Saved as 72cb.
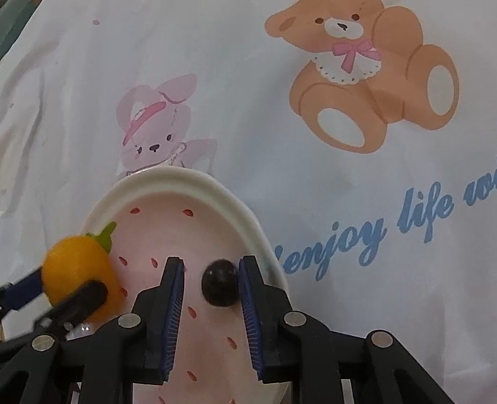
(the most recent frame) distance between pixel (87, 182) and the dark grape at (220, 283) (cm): 17.5
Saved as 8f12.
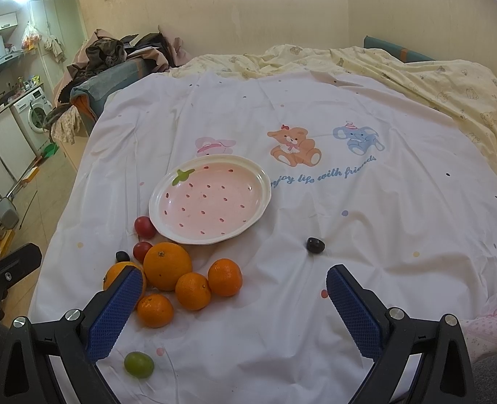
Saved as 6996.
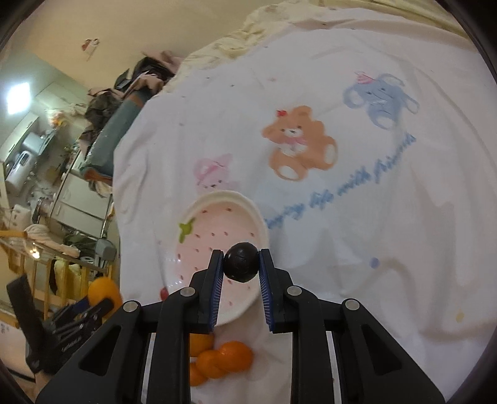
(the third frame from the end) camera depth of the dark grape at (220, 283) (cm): 15.0
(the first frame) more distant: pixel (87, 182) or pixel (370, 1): pixel (87, 182)
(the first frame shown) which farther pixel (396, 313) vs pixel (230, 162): pixel (230, 162)
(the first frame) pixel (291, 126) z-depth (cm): 15.9
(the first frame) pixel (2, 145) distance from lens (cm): 32.8
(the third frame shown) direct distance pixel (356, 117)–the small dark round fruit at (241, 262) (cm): 24.7
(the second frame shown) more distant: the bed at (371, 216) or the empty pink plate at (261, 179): empty pink plate
